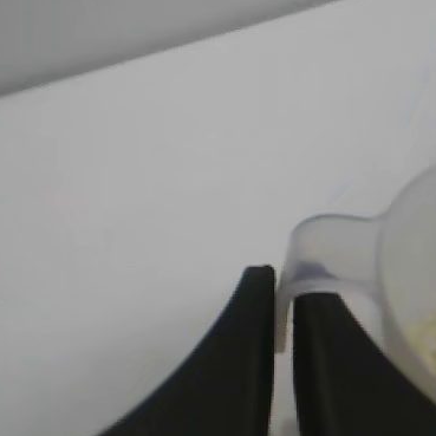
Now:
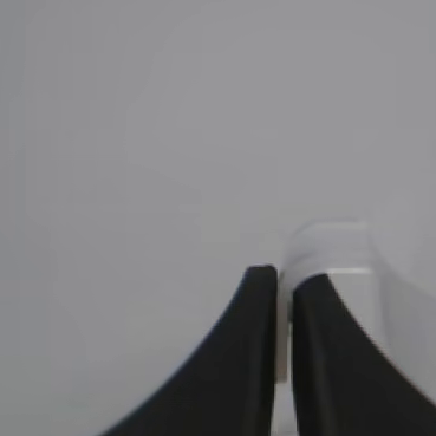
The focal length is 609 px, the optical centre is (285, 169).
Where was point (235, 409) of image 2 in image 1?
on the gripper
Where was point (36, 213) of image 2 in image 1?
out of view
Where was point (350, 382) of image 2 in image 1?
on the gripper
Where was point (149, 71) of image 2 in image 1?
out of view
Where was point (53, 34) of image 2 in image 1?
out of view
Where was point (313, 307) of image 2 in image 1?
on the gripper
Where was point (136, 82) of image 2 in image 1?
out of view
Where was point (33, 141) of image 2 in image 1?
out of view
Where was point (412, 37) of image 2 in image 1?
out of view
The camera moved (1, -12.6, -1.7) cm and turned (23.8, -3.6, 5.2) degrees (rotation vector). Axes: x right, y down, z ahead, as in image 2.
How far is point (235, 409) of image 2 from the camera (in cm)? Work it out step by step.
Match in image 1: it moves with the camera, so can't triangulate
Depth ≈ 7.2 cm
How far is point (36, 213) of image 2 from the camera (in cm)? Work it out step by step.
Match in image 1: out of view, so can't triangulate
Depth ≈ 39.5 cm
